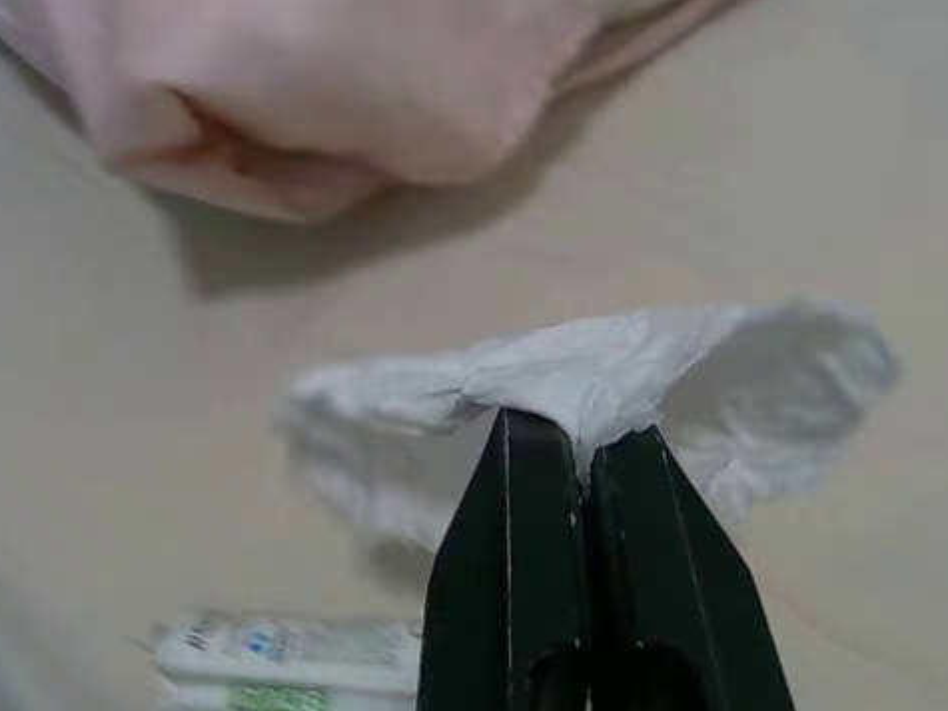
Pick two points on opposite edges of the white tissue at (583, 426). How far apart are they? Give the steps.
Real span ≈ 9.4 cm
Endpoints: (290, 451), (873, 402)
Span in the image = √((873 - 290)² + (451 - 402)²) = 585 px
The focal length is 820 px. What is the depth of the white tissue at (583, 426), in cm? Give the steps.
Depth = focal length · real span / span in the image = 820 · 9.4 / 585 = 13.2 cm
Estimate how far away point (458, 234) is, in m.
0.303
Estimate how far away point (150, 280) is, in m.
0.293
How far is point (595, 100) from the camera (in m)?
0.358
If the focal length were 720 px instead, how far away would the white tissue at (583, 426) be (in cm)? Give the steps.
Depth = focal length · real span / span in the image = 720 · 9.4 / 585 = 11.6 cm
